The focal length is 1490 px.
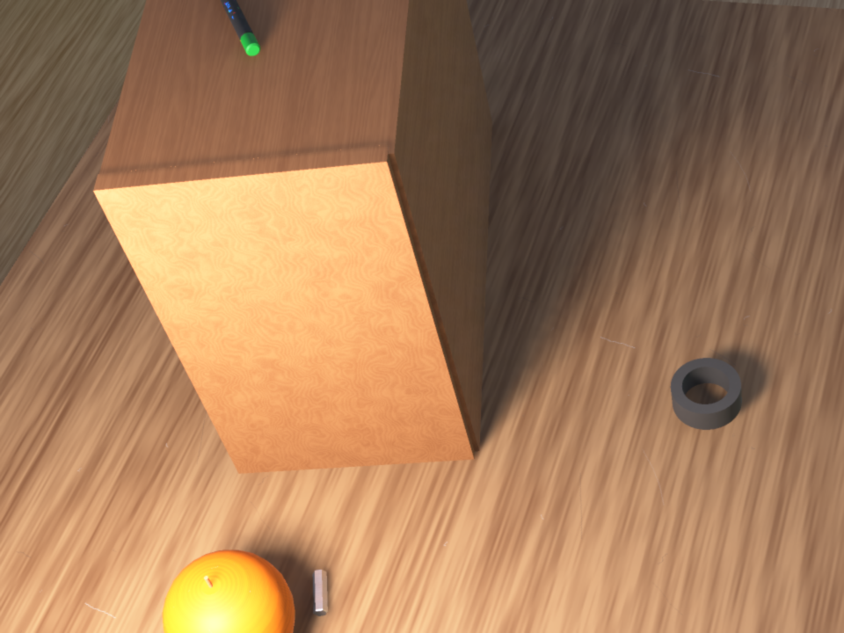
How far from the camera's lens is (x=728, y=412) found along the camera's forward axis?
1.007 meters

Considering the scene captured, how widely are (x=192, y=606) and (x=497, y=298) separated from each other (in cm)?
34.7

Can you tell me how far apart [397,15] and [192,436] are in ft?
1.218

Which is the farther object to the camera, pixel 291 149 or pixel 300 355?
pixel 300 355

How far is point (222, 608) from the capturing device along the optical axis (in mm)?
912

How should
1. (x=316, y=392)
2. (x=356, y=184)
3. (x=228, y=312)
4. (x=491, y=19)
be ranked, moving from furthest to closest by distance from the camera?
(x=491, y=19)
(x=316, y=392)
(x=228, y=312)
(x=356, y=184)

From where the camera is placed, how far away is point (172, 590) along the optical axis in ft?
3.070

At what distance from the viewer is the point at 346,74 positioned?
0.872m

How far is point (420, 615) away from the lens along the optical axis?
38.11 inches

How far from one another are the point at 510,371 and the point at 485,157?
0.664 feet

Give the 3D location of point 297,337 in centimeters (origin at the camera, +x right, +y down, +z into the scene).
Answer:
(-7.9, 1.3, 94.3)

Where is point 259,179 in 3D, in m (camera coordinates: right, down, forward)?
(-0.091, -0.077, 0.834)

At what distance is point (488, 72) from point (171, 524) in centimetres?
49.2

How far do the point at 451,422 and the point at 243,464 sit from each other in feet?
0.525

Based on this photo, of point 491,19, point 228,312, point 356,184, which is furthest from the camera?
point 491,19

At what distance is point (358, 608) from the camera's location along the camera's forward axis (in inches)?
38.59

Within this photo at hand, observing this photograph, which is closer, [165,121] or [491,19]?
[165,121]

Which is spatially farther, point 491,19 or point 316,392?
point 491,19

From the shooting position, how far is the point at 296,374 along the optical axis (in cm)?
97.3

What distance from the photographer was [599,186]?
118.1cm

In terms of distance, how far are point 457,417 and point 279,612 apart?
0.178 m

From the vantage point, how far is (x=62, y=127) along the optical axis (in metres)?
2.388

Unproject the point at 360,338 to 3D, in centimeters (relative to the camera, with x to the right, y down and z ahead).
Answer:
(-3.9, 1.4, 94.0)
